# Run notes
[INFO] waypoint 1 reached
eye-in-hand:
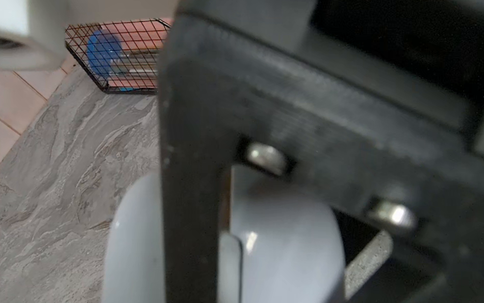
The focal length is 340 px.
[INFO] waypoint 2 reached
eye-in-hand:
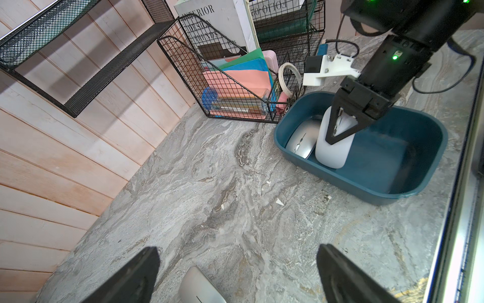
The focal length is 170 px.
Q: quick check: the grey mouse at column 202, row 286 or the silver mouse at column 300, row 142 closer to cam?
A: grey mouse
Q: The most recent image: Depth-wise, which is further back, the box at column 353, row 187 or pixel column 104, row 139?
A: pixel column 104, row 139
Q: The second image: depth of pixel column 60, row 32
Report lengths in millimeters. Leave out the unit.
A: 304
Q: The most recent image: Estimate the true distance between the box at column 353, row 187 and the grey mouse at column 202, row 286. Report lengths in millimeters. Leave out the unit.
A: 302
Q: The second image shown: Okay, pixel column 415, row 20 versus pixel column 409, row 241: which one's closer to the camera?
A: pixel column 415, row 20
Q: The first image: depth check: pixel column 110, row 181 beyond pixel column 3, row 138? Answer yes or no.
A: no
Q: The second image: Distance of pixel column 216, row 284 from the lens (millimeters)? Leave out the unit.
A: 317
